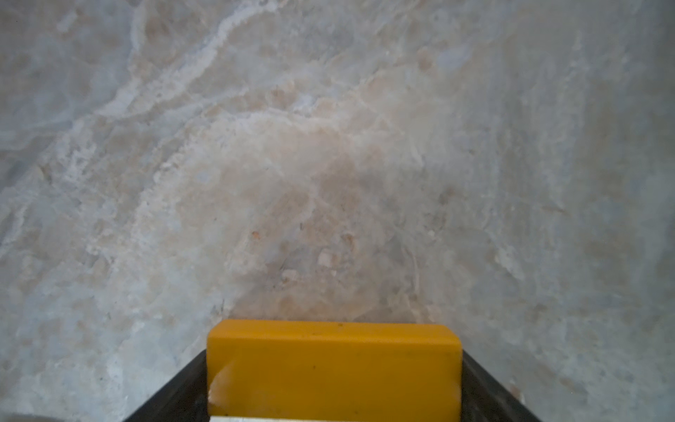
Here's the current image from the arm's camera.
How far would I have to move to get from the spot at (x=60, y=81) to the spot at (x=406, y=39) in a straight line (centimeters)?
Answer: 15.6 centimetres
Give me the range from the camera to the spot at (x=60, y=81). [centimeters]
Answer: 10.8 centimetres
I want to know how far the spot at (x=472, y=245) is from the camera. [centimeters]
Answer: 10.1 centimetres
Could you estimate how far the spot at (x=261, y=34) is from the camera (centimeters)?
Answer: 10.4 centimetres
